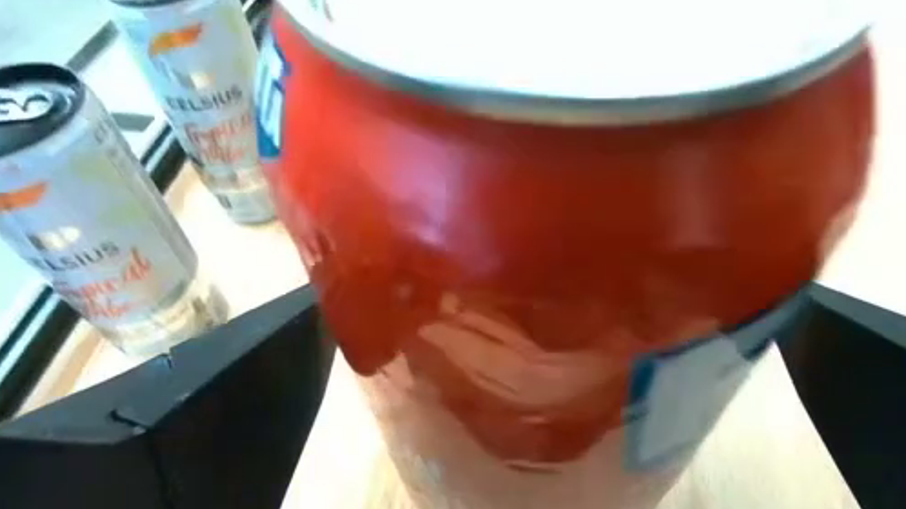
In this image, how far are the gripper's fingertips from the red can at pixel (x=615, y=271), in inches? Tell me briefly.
Straight-line range from the fingertips to the red can at pixel (x=615, y=271): 2.0 inches.
